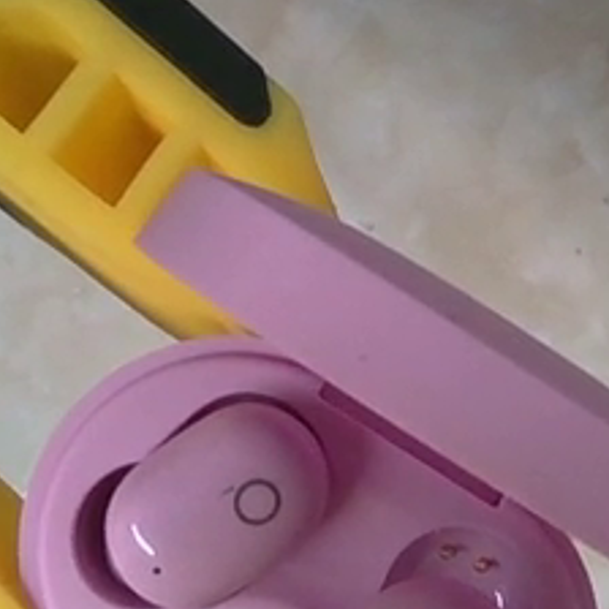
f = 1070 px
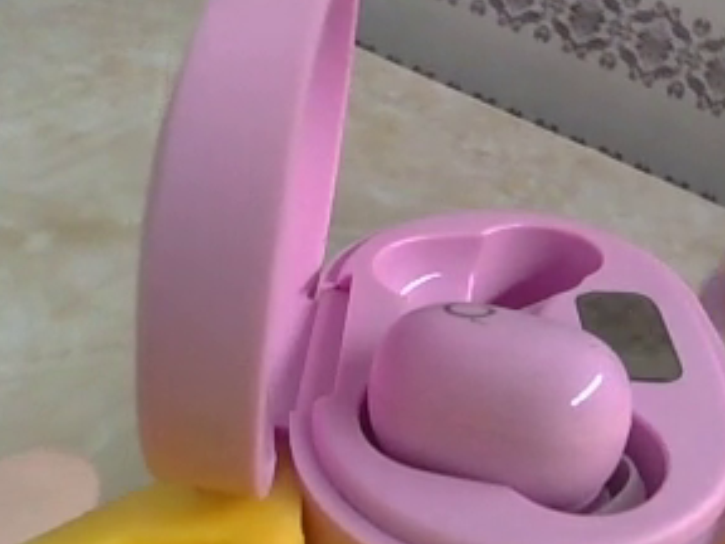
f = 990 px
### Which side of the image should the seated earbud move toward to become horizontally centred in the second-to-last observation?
right

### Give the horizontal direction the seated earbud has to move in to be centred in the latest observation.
left

